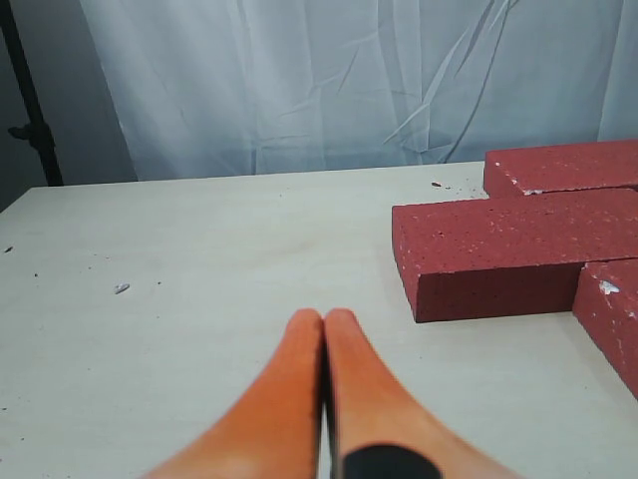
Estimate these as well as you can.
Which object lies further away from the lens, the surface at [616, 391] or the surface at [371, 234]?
the surface at [371, 234]
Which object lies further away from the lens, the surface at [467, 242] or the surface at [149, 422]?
the surface at [467, 242]
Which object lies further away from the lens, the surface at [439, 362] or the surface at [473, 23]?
the surface at [473, 23]
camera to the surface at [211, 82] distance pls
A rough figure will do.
0.69 m
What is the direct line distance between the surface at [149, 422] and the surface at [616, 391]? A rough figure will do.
0.32 m
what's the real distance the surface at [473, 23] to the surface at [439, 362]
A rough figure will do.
0.48 m
